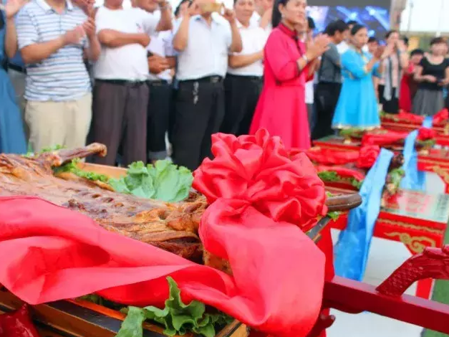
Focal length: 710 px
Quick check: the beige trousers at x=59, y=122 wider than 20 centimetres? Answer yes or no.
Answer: yes
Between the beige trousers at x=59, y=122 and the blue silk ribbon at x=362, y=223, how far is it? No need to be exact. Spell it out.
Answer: one hundred eighty-one centimetres
